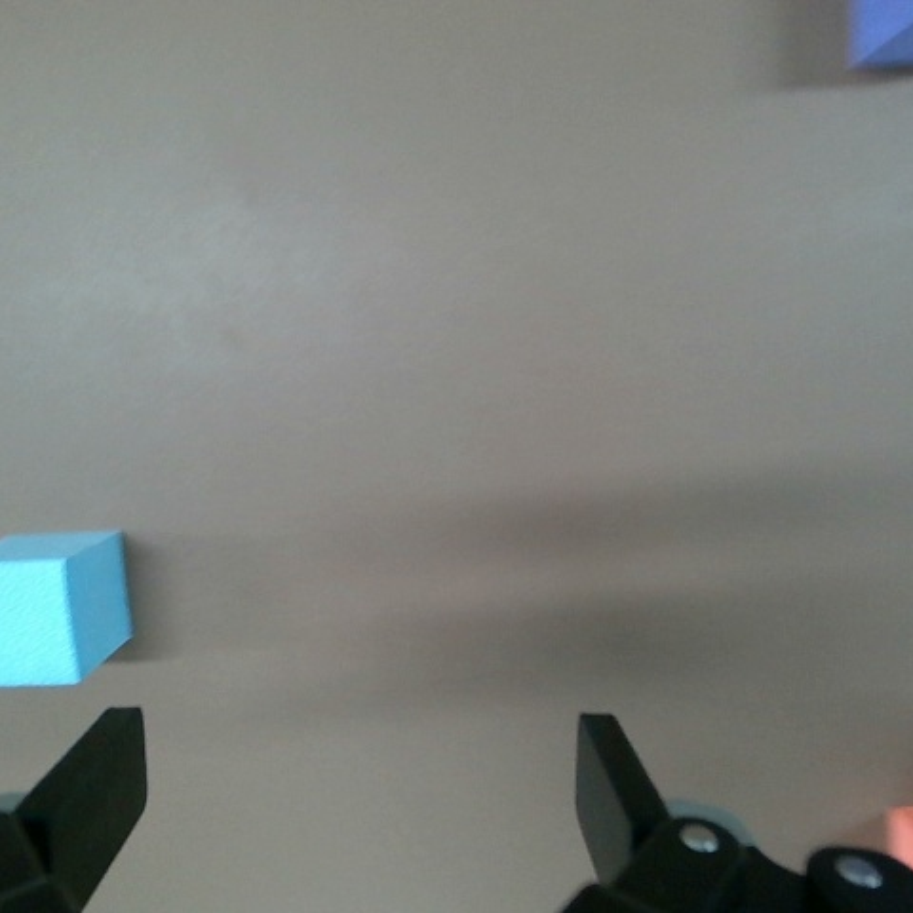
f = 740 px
<question>From the camera's view, if the gripper moved a little leftward, would the space between it and the blue block at (x=894, y=33) get smaller or larger?
Options: smaller | larger</question>
<answer>larger</answer>
<question>Placing cropped thumbnails of the blue block at (x=894, y=33) and the small matte sky-blue cube at (x=37, y=613) side by side in their original left-to-right order, which would be at the right end, the blue block at (x=894, y=33) or the small matte sky-blue cube at (x=37, y=613)?
Options: the blue block | the small matte sky-blue cube</question>
<answer>the blue block</answer>
